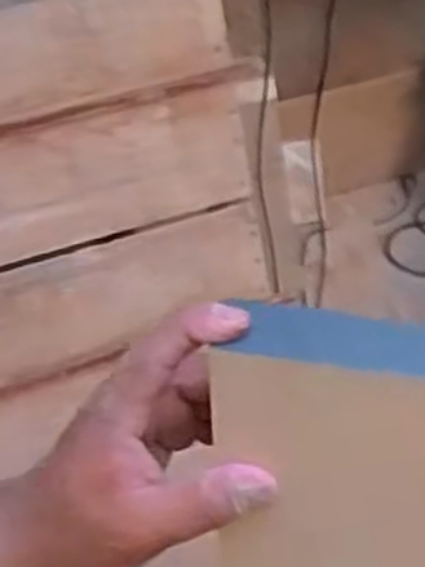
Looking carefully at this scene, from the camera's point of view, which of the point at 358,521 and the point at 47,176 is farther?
the point at 47,176

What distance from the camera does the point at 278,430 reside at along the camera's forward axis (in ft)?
1.402

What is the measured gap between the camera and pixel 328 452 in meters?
0.429

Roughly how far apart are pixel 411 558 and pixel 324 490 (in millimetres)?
50

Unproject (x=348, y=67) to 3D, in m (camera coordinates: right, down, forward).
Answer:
(0.277, -0.439, 1.963)

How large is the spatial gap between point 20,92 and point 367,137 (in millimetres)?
1083

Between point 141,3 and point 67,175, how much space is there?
0.781 feet

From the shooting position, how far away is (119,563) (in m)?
0.419

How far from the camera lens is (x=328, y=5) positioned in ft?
5.979

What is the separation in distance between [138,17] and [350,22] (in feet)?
2.628

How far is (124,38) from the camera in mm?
1180

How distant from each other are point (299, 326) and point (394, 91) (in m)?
1.744

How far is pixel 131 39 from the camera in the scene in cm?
118.2

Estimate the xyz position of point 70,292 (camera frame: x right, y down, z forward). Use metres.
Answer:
(-0.187, 0.011, 1.291)

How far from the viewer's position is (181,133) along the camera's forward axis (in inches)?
49.64

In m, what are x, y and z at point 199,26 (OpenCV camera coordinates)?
(-0.016, -0.325, 1.209)

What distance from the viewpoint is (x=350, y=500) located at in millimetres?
444

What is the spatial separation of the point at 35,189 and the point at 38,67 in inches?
6.21

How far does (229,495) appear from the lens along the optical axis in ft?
1.323
